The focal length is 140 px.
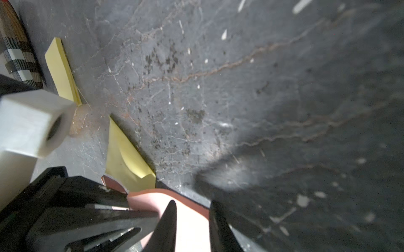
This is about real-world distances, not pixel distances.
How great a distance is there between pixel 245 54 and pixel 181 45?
36 mm

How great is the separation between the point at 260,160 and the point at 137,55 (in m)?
0.101

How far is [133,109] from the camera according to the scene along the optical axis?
122mm

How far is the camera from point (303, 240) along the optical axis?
0.222ft

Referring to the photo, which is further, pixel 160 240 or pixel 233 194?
pixel 233 194

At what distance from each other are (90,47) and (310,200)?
19.6cm

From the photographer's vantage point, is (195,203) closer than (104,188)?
Yes

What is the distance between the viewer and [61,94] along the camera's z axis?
0.215 m

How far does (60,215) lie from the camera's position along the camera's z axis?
0.098 metres

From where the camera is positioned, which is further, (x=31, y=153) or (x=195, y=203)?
(x=195, y=203)

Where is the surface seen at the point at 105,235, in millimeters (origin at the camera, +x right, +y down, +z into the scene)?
(-72, 83, 115)

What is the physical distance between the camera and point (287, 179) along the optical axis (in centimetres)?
6.5

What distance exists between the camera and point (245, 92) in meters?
0.065

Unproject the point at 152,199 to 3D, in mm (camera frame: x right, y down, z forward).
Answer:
(-38, 63, 131)

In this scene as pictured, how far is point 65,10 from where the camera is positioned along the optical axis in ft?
0.476

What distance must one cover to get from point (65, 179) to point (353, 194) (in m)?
0.198

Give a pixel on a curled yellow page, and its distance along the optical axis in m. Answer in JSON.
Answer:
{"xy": [128, 161], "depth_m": 0.145}

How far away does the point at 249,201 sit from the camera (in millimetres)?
80
